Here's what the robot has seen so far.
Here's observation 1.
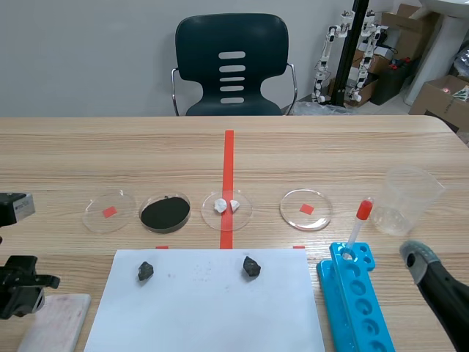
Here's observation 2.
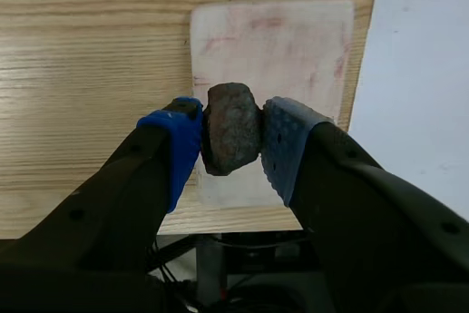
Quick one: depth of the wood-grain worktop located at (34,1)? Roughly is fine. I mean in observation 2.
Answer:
14cm
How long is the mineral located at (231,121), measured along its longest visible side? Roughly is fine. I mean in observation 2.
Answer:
3cm
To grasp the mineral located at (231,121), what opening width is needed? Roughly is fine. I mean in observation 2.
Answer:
2cm
